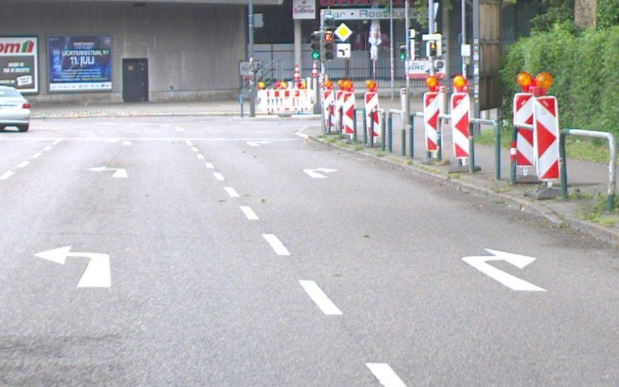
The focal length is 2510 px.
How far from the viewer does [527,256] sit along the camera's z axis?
2278 cm

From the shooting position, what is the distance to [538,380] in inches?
512

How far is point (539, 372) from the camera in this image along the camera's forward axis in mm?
13297

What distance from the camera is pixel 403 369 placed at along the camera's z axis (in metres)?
13.4

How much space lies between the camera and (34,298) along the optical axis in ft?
57.9

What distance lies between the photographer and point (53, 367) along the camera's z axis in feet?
43.5

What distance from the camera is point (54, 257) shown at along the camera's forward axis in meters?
22.0

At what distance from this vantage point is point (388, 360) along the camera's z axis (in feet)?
45.6

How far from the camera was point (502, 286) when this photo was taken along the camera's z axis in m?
19.0
